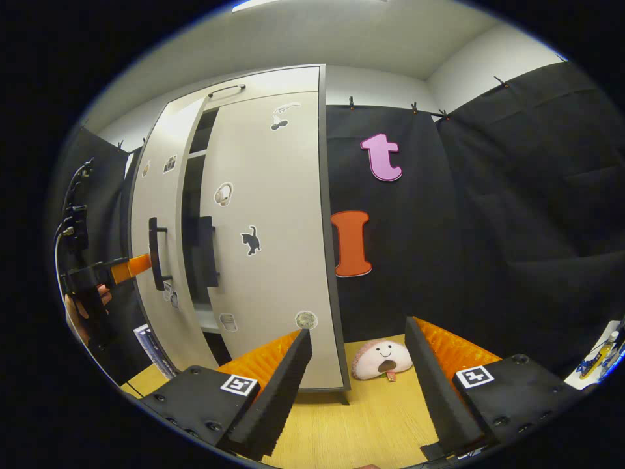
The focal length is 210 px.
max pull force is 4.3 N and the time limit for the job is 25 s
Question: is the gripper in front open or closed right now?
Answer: it's open

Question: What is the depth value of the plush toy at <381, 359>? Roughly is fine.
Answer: 55 centimeters

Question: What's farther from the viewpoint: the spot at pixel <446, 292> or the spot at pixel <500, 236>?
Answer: The spot at pixel <446, 292>

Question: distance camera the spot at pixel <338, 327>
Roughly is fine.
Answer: 38 centimeters

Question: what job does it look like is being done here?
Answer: opening or closing a cabinet door

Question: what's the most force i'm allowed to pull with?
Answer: 4.3 N

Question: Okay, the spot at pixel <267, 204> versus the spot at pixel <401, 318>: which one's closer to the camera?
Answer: The spot at pixel <267, 204>

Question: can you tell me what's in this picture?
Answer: a fisheye view from a gripper facing a pale cabinet with stickers on its doors, with black cloth hung on the walls, a pink and an orange letter on the cloth, and a smiling plush on the wooden floor.

